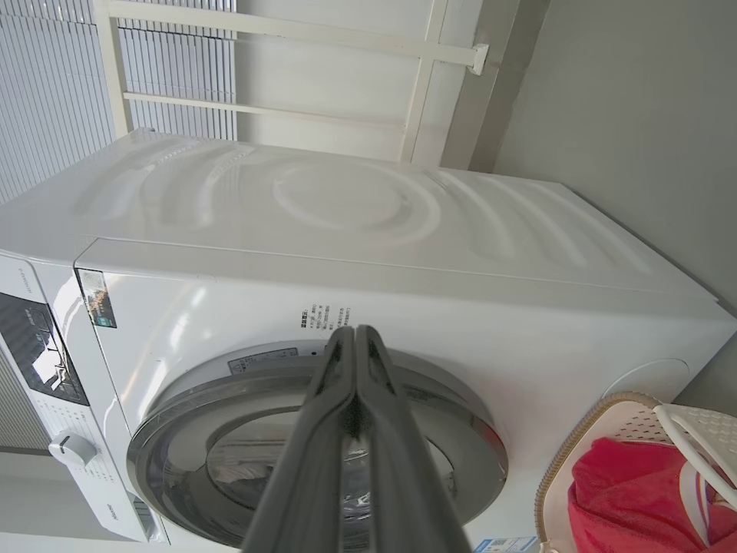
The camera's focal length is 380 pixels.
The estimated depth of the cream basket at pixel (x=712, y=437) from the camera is 35.9cm.
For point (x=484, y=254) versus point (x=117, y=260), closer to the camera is point (x=117, y=260).
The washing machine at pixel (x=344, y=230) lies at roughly 48.7cm from the camera.
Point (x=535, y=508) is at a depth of 56.7cm.
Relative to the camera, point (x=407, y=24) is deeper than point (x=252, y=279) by 82.8cm.
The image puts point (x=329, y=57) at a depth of 122.8cm.
